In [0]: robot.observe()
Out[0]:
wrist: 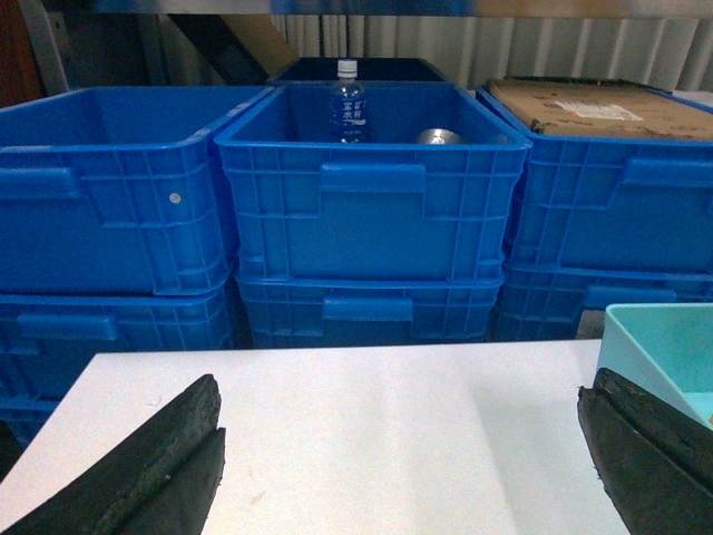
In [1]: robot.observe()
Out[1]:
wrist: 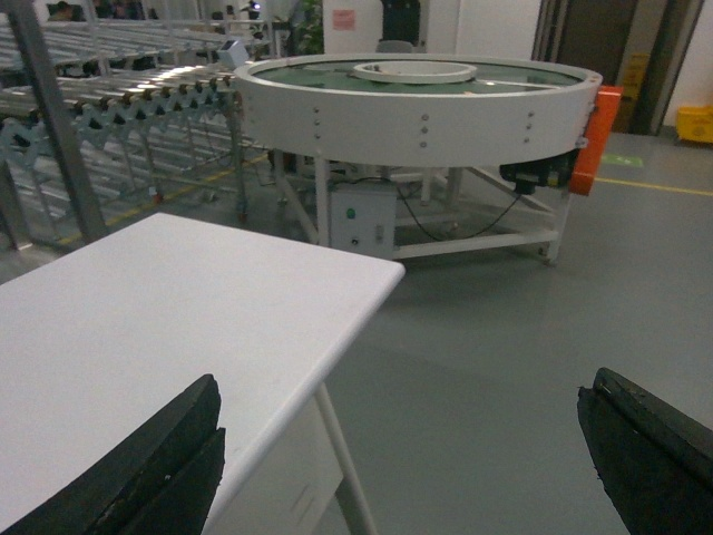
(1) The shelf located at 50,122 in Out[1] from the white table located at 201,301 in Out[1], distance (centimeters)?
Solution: The distance is about 69.5 centimetres.
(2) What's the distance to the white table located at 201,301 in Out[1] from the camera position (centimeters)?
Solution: Roughly 58.0 centimetres from the viewpoint.
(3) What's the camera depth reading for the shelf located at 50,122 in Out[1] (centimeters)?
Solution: I'd say 95.4 centimetres.
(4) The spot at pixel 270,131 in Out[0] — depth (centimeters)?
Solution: It's 64.6 centimetres away.
